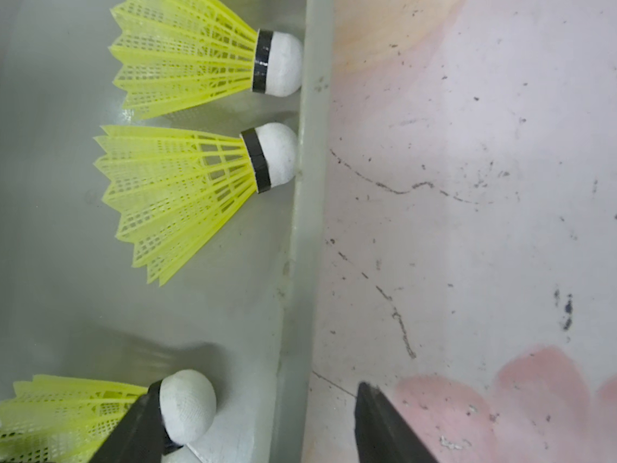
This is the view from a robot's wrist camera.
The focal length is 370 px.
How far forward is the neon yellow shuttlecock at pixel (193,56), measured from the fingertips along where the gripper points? about 98 millimetres
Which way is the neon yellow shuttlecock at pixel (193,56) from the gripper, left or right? left
